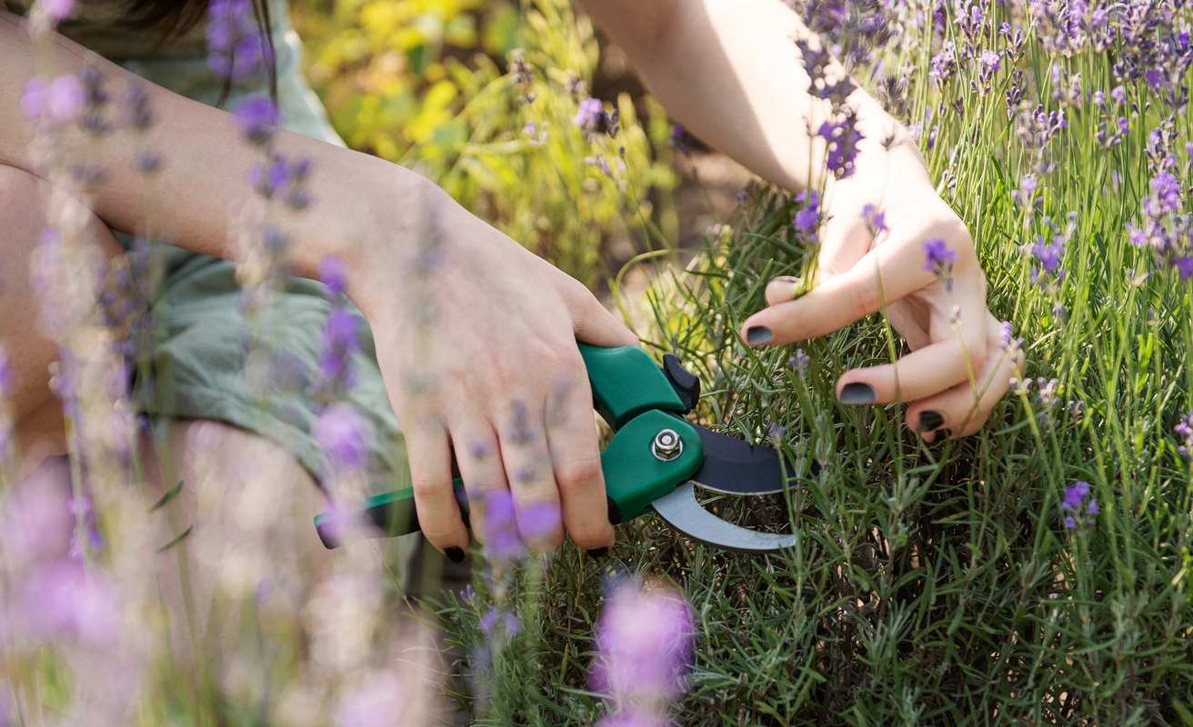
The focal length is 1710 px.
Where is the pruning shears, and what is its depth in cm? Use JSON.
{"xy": [641, 458], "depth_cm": 70.3}
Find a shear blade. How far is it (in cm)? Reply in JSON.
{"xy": [715, 526], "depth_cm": 69.8}
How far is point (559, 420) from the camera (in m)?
0.665
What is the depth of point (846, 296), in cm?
67.1
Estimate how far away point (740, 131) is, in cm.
89.0
